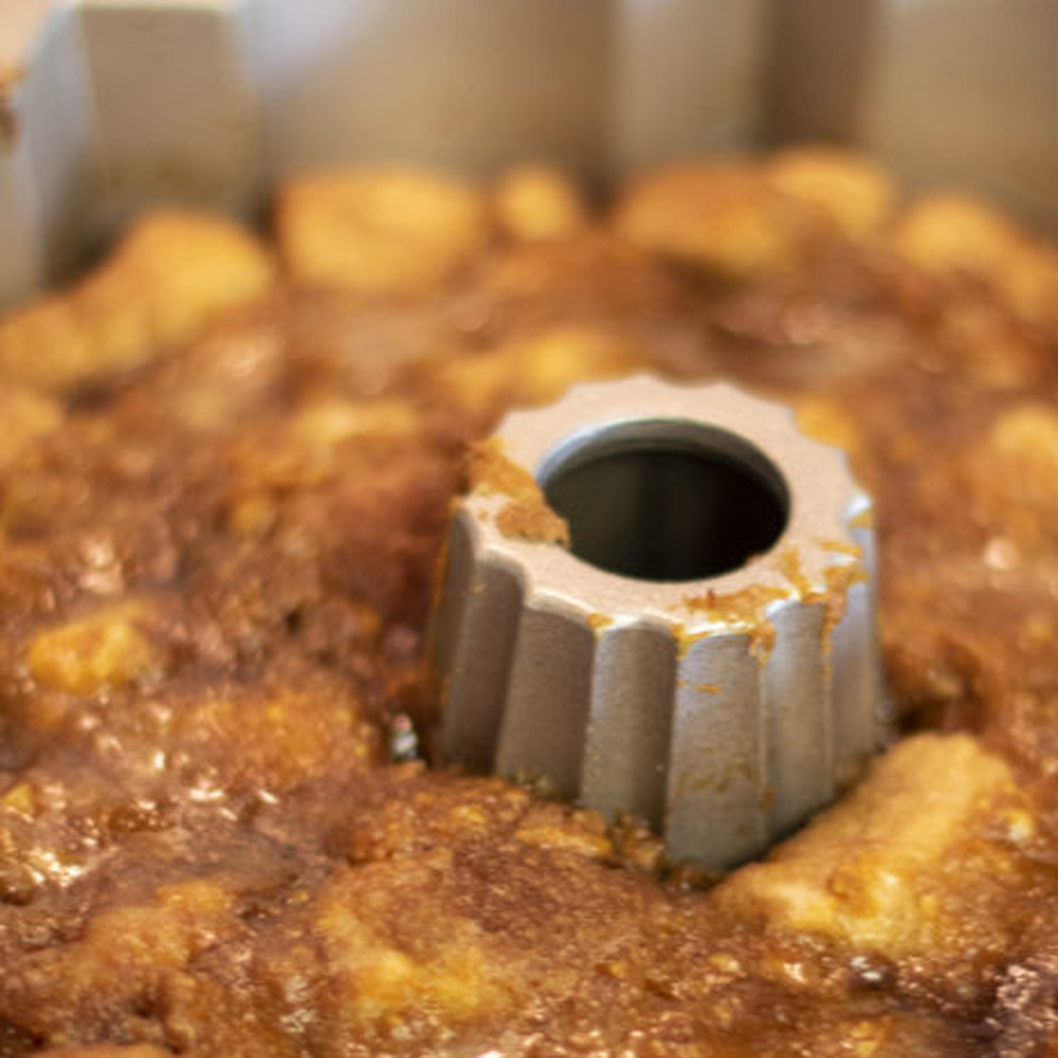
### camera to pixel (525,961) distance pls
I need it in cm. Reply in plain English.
That's 41.2 cm.

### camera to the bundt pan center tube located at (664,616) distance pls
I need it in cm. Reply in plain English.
That's 42.2 cm.

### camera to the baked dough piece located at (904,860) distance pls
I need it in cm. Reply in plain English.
That's 42.6 cm.

